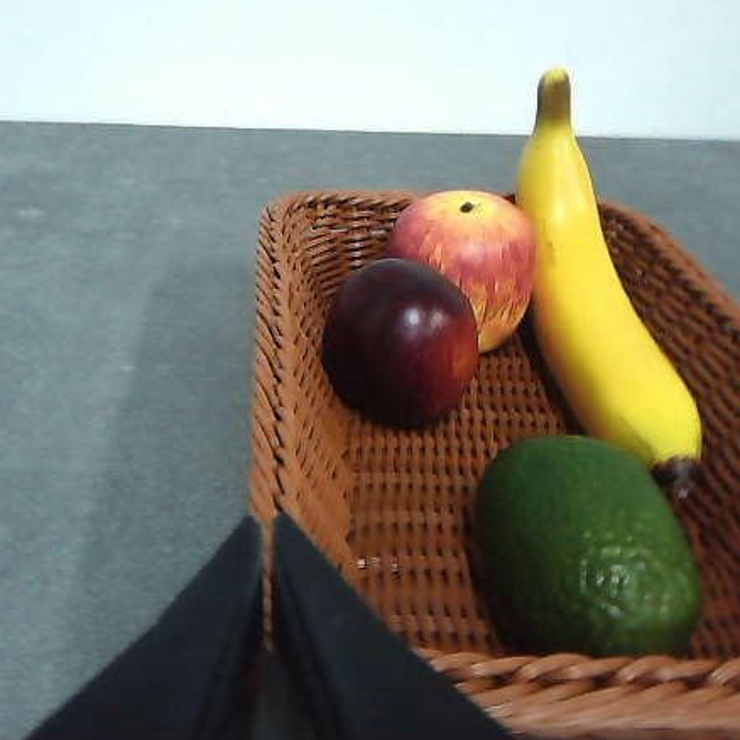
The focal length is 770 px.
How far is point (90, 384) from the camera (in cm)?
35.5
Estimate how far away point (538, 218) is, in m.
0.36
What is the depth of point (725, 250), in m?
0.50
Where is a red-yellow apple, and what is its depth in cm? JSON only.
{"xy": [468, 252], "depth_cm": 33.1}
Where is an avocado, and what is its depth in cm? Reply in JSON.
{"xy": [587, 549], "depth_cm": 21.0}
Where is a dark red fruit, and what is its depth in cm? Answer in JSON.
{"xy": [397, 338], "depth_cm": 29.4}
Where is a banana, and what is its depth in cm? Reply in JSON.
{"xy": [593, 303], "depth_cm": 33.2}
